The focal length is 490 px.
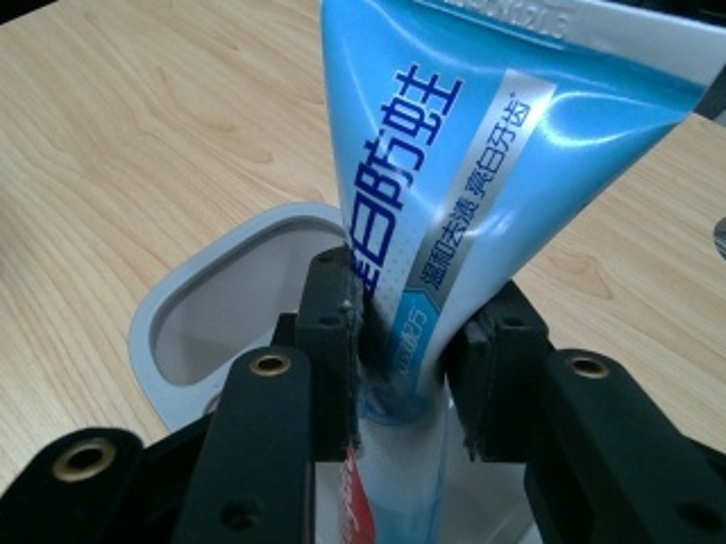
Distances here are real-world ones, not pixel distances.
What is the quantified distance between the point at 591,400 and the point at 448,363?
0.098 feet

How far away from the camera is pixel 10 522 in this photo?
5.0cm

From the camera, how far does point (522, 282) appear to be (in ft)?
0.885

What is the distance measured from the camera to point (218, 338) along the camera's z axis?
15.9 centimetres

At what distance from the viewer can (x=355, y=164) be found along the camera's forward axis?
3.33 inches

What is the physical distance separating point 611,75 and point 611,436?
50 millimetres

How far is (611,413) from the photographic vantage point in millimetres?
62

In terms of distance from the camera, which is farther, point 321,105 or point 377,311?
point 321,105

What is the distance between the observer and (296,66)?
0.372m

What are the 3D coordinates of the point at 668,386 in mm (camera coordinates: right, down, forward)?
(147, 55, 238)

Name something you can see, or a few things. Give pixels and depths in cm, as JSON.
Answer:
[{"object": "pale grey holder", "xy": [221, 282], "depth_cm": 15.0}]

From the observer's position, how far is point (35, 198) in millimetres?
307

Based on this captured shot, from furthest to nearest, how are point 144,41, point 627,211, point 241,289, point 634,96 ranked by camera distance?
point 144,41, point 627,211, point 241,289, point 634,96

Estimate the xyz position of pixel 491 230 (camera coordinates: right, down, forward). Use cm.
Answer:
(2.0, -0.7, 7.7)

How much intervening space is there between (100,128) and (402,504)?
1.114 ft

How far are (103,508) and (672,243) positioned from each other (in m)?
0.311

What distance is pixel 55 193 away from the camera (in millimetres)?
309
